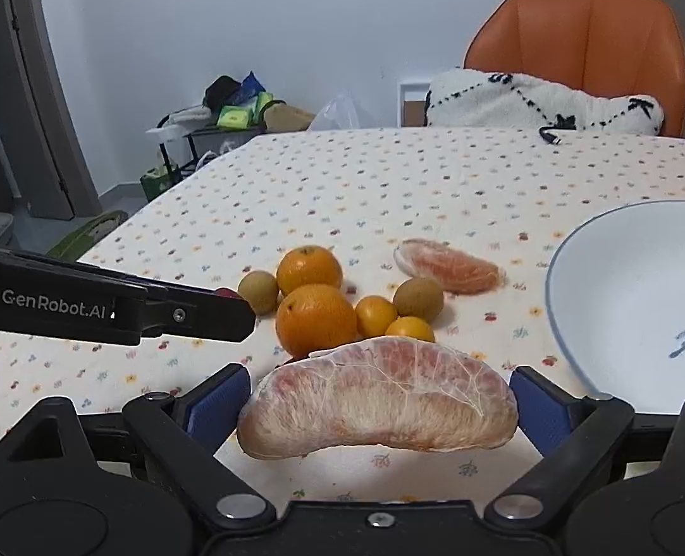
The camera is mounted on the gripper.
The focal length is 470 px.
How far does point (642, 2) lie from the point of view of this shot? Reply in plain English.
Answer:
Depth: 65.0 centimetres.
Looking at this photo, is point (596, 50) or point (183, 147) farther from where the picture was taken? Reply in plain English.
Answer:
Point (183, 147) is the more distant one.
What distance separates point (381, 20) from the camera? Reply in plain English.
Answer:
Looks like 159.2 centimetres.
